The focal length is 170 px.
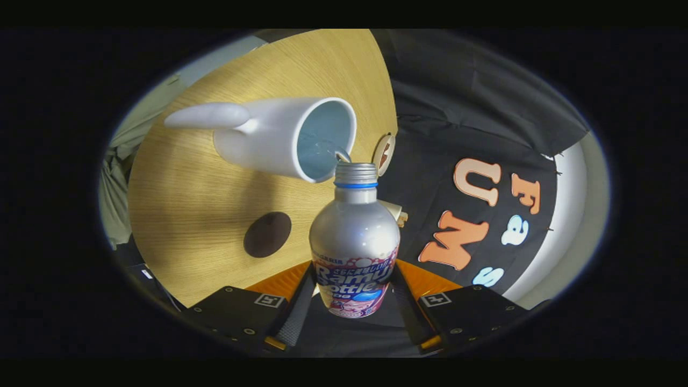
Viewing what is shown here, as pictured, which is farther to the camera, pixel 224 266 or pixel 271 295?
pixel 224 266

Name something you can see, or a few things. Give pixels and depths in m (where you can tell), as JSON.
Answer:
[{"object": "printed label", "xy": [356, 285], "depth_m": 0.107}, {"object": "wooden tabletop", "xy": [188, 199]}, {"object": "long handle", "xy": [208, 115]}, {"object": "dark round coaster", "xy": [267, 234]}]

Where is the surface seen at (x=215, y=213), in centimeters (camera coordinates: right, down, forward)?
(-13.3, 1.9, 13.4)

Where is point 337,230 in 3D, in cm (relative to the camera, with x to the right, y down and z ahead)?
(-0.7, 2.3, 10.2)

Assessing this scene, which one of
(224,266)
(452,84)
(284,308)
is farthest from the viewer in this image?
(452,84)

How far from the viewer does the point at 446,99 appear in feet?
1.883

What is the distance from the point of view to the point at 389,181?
2.613ft

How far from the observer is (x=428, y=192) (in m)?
0.766

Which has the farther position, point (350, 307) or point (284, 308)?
point (350, 307)

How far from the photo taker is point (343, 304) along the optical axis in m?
0.116

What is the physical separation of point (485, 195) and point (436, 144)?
0.401m

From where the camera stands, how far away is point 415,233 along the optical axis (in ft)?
2.578

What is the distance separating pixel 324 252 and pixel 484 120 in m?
0.984

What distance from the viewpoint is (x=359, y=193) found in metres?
0.107

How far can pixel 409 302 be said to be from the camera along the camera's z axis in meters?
0.079

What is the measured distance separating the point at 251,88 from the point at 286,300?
0.193m

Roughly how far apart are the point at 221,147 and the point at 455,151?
0.927m

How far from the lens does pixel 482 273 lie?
0.633m
